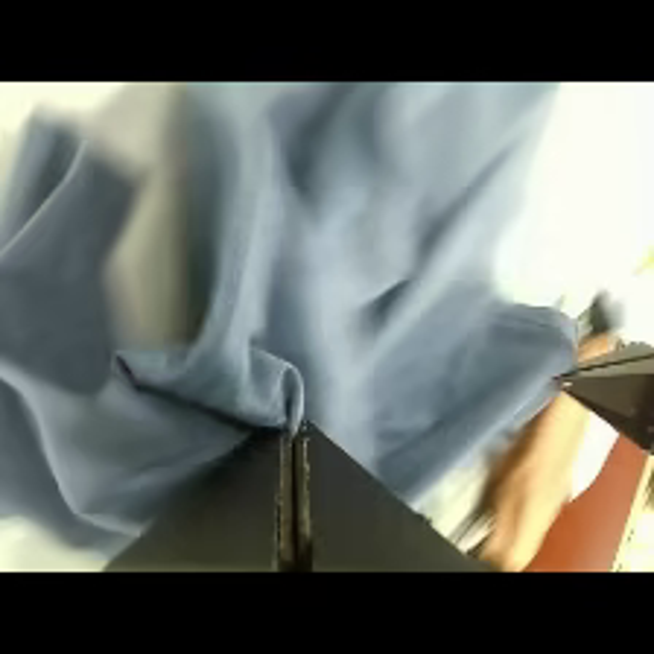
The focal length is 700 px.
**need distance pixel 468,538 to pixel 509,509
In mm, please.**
59 mm.

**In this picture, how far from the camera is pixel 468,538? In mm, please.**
815 mm.

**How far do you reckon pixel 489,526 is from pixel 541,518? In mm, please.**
60 mm.

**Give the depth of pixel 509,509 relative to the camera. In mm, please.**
799 mm.

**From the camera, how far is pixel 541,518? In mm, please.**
805 mm.

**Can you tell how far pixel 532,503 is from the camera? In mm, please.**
794 mm.

